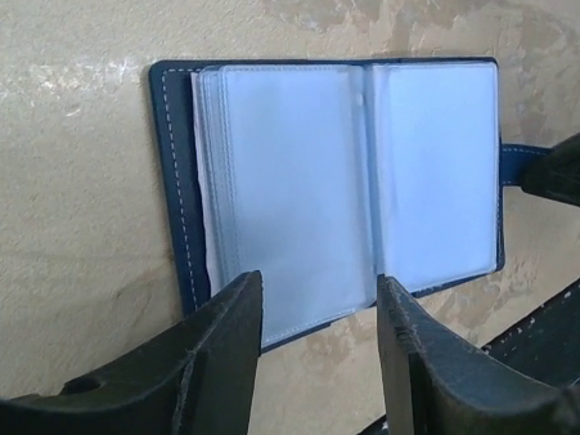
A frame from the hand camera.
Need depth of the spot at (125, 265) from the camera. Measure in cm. 16.0 cm.
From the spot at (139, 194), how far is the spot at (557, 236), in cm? 25.7 cm.
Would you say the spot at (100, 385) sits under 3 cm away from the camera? No.
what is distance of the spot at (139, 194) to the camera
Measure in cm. 16.0 cm.
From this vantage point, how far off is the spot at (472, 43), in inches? 9.3 in.
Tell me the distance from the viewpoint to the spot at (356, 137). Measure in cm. 18.9 cm.
